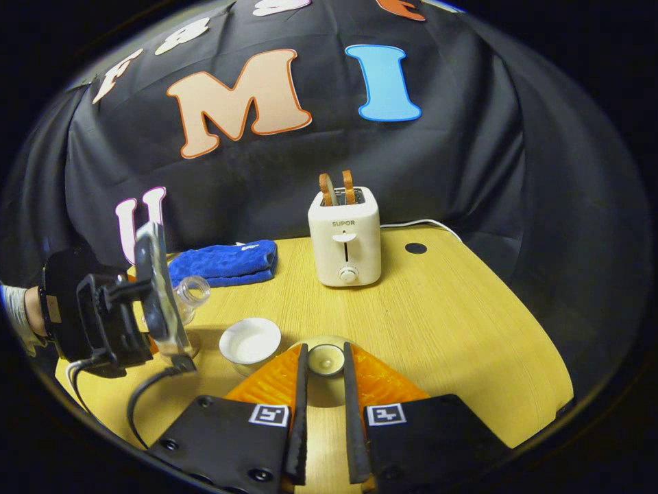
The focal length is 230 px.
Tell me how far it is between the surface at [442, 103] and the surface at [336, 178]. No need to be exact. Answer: 395 mm
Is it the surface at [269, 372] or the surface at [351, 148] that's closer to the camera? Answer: the surface at [269, 372]
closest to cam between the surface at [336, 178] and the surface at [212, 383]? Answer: the surface at [212, 383]
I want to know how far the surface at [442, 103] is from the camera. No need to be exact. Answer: 406 mm
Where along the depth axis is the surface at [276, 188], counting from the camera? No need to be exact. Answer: 602 mm
